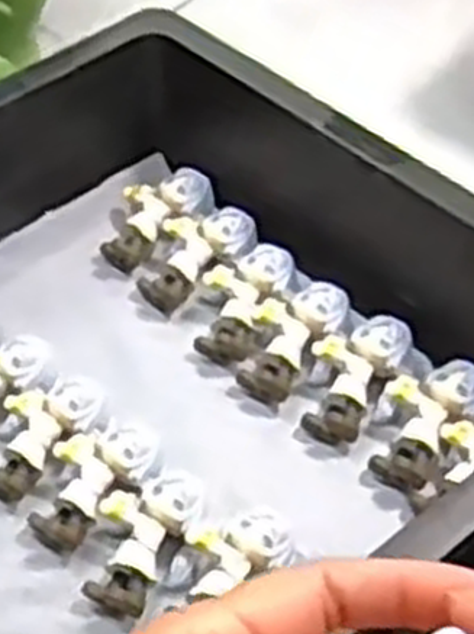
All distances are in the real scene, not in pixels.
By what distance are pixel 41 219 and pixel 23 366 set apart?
0.344ft

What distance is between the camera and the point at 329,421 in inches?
18.82

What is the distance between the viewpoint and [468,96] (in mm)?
655

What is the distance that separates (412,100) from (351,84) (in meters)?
0.04

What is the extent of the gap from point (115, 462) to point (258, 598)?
0.679 feet

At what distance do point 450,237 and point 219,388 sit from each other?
4.94 inches

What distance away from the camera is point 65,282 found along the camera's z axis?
21.46 inches

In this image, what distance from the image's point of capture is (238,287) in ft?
1.70

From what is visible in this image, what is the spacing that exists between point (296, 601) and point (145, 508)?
0.634 ft

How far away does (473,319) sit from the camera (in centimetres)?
50.4

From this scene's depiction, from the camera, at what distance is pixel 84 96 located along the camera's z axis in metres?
0.53

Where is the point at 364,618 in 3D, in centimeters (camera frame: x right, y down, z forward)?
(2.9, 6.9, 25.7)

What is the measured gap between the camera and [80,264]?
0.55m

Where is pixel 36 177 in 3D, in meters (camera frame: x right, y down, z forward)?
(-0.094, -0.064, 0.538)

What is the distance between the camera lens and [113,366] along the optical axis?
508mm

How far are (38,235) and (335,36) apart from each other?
0.23 m

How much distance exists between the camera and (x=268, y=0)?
2.346 ft

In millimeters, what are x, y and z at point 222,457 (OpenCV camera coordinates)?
(-6, 58, 465)
